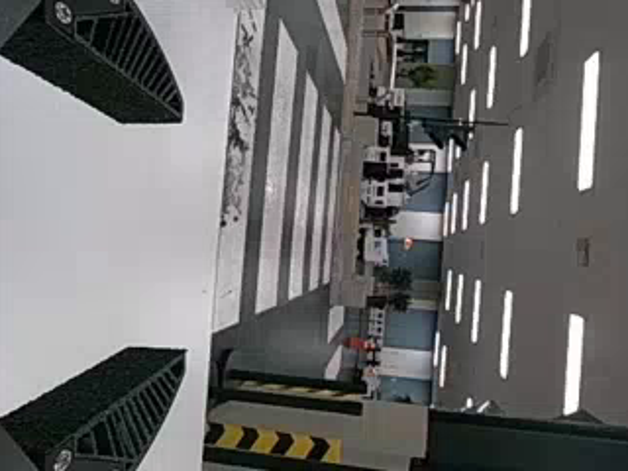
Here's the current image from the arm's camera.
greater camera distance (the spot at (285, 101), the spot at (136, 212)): spot at (285, 101)
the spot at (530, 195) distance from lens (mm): 5402
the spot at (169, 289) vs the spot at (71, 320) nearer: spot at (71, 320)
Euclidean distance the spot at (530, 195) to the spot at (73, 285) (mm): 5909
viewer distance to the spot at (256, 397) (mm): 2255
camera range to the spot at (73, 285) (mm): 375
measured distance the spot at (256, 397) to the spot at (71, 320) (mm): 2035
